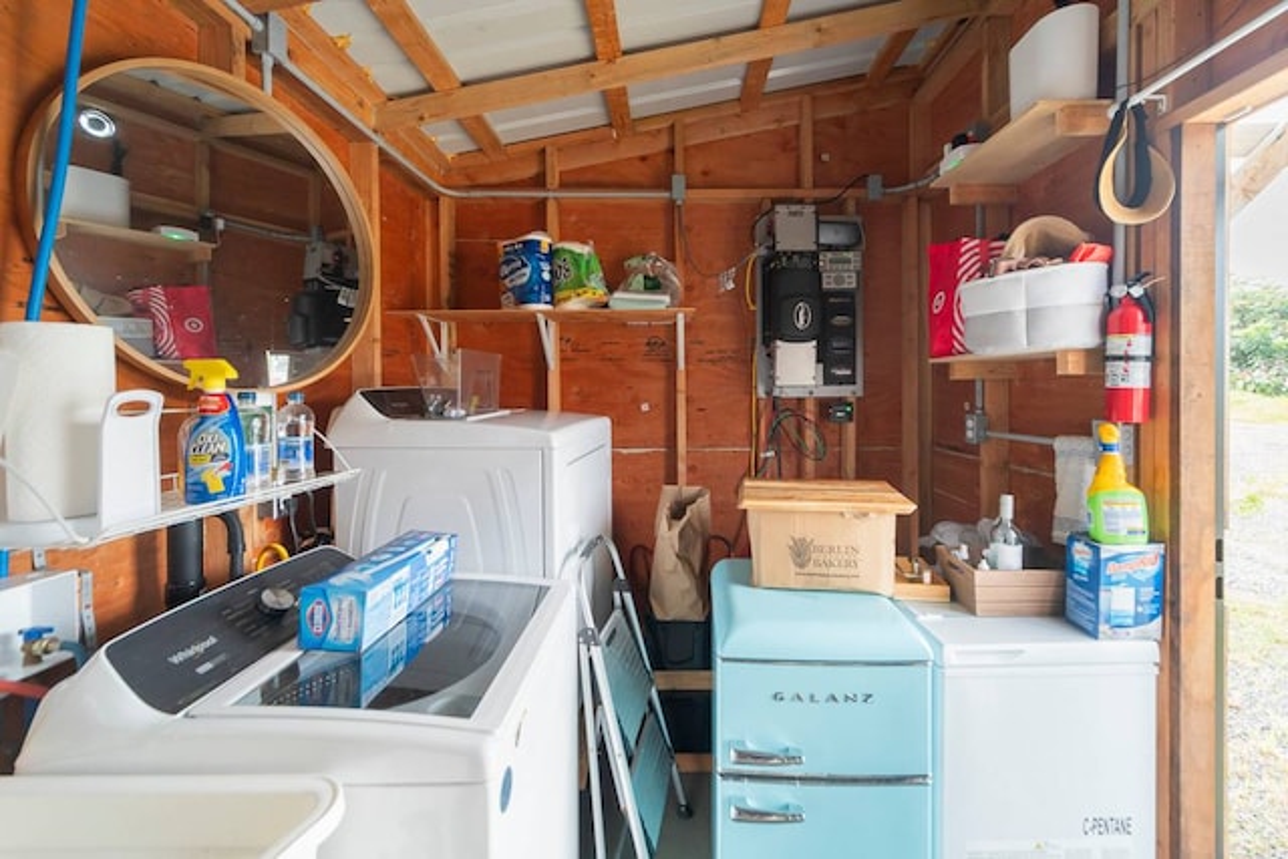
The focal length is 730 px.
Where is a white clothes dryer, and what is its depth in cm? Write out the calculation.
Position in the image: (477, 485)
Opposite edges: (329, 441), (610, 518)
Apparent size = sqrt((610 - 329)^2 + (518 - 441)^2) = 291 px
Real size ≈ 73.0 cm
Distance from the camera = focal length * real size / apparent size = 730 * 73.0 / 291 = 183.1 cm
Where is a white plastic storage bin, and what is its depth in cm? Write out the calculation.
Position in the image: (1035, 308)
Opposite edges: (962, 322), (1103, 298)
Apparent size = sqrt((1103 - 962)^2 + (322 - 298)^2) = 143 px
Real size ≈ 32.5 cm
Distance from the camera = focal length * real size / apparent size = 730 * 32.5 / 143 = 165.9 cm
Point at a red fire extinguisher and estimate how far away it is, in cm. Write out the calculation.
Position in the image: (1128, 351)
Opposite edges: (1128, 423), (1132, 278)
Apparent size = sqrt((1132 - 1128)^2 + (423 - 278)^2) = 145 px
Real size ≈ 31.8 cm
Distance from the camera = focal length * real size / apparent size = 730 * 31.8 / 145 = 160.1 cm
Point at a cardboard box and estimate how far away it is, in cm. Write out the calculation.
Position in the image: (822, 534)
Opposite edges: (747, 528), (892, 540)
Apparent size = sqrt((892 - 747)^2 + (540 - 528)^2) = 145 px
Real size ≈ 37.4 cm
Distance from the camera = focal length * real size / apparent size = 730 * 37.4 / 145 = 188.3 cm
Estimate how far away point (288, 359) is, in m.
1.768
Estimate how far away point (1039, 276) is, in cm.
165.5
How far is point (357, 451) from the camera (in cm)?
185.3
